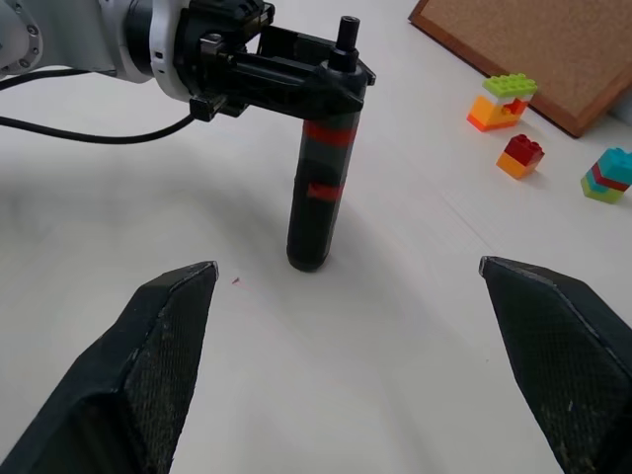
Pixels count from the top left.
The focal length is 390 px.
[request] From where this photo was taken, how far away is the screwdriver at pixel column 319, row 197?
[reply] The depth is 25.0 cm.
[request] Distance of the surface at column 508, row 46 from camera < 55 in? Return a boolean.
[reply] true
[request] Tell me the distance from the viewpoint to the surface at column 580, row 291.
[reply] It's roughly 7.3 cm from the lens.
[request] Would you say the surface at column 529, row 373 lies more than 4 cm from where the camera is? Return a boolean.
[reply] true
